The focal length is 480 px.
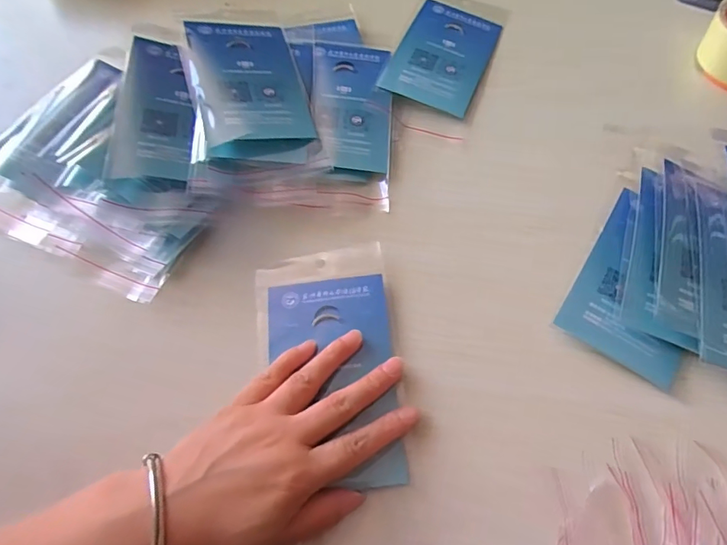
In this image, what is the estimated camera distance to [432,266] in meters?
0.342

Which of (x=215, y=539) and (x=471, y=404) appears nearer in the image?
(x=215, y=539)

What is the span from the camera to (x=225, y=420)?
278 mm

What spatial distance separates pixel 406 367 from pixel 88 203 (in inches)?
9.93

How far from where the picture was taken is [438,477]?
0.278 m

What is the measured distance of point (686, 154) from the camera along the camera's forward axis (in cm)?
35.5

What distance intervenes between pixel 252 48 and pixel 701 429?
0.435 m

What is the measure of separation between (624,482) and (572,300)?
0.375 ft

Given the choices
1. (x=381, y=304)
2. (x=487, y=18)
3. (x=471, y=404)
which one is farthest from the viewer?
(x=487, y=18)

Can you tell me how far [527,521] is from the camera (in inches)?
10.38

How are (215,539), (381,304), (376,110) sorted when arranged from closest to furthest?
1. (215,539)
2. (381,304)
3. (376,110)

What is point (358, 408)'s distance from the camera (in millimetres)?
286

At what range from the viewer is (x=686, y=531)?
0.251 metres

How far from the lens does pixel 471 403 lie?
0.293 metres

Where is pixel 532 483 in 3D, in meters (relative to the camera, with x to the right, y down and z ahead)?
(0.099, 0.123, 0.271)

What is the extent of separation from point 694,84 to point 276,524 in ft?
1.588

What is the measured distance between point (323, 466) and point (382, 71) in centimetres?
32.7

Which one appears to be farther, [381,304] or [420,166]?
[420,166]

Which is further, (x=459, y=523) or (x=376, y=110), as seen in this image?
(x=376, y=110)

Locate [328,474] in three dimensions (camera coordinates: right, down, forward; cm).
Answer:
(-1.8, 11.1, 26.5)

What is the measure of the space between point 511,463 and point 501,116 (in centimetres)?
28.4

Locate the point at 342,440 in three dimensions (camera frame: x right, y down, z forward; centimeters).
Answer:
(-1.1, 9.5, 27.2)

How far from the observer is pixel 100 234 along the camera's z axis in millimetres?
347
